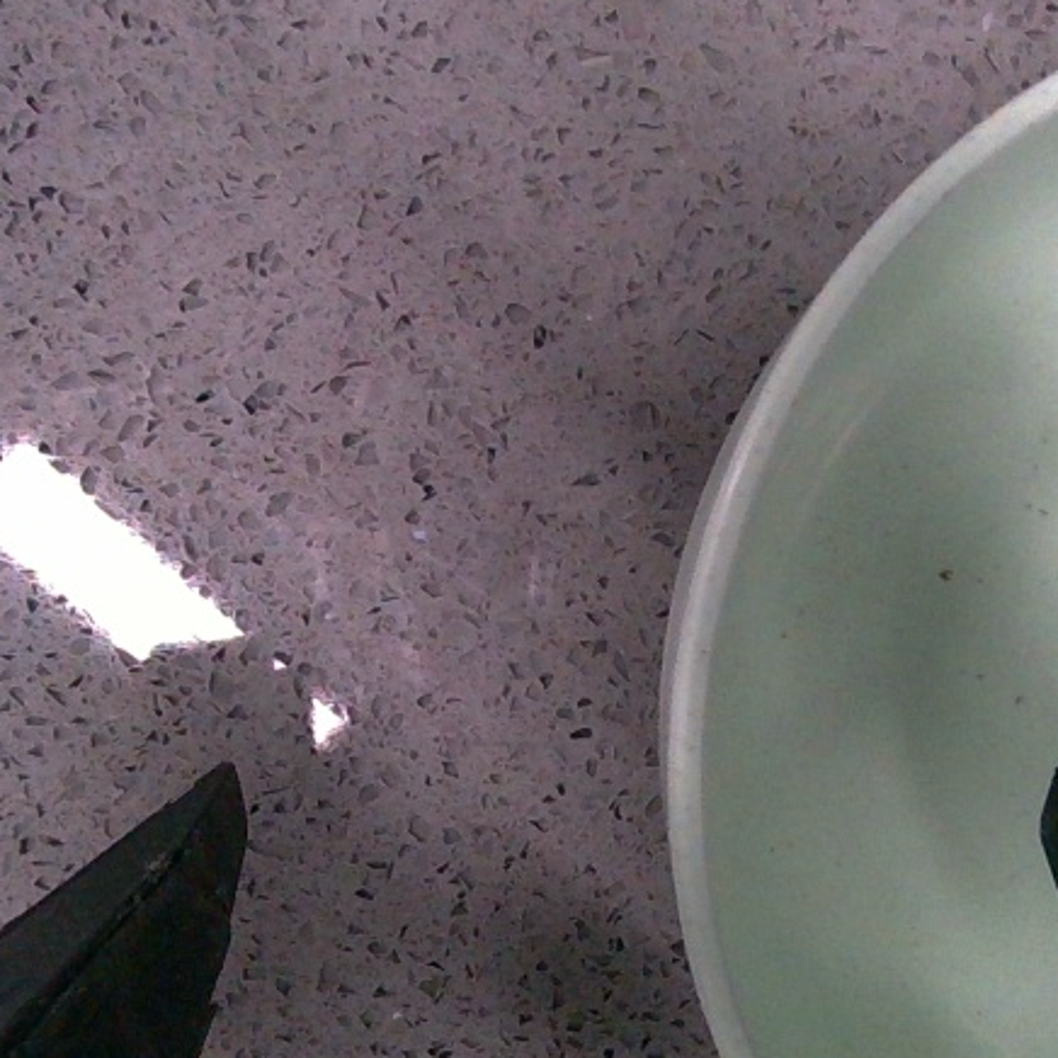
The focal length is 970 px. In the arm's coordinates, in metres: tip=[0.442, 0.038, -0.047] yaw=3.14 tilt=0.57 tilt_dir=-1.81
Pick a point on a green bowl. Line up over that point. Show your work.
Green bowl: at (1008, 537)
Spot straight below the gripper: (622, 789)
Error right in the picture ≈ 0.059 m
Error up in the picture ≈ 0.028 m
Picture right, in the arm's axes = (cos(yaw), sin(yaw)) = (cos(3.14), sin(3.14)) = (-1.000, 0.002)
Picture up, in the arm's axes = (-sin(yaw), cos(yaw)) = (-0.002, -1.000)
Move = error right × picture right + error up × picture up = 0.059 × (-1.000, 0.002) + 0.028 × (-0.002, -1.000) = (-0.059, -0.028) m
New position = tip + move = (0.442, 0.038) + (-0.059, -0.028) = (0.383, 0.010) m
Distance to move = √((-0.059)² + (-0.028)²) = 0.065 m
Lined up before the move (within 0.02 m)? 0.065 ≥ 0.02, so no
